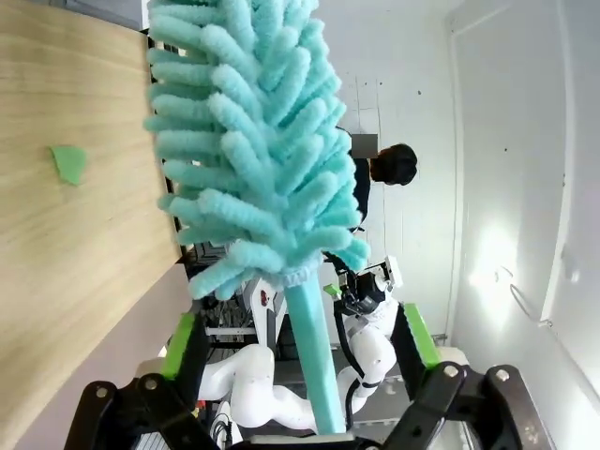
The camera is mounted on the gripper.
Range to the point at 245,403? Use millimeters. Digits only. 813
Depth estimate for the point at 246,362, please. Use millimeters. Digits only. 919
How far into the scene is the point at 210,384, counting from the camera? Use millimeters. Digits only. 872
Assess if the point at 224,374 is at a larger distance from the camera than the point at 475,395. Yes
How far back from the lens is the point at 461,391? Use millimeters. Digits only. 85
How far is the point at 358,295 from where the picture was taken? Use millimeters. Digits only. 782
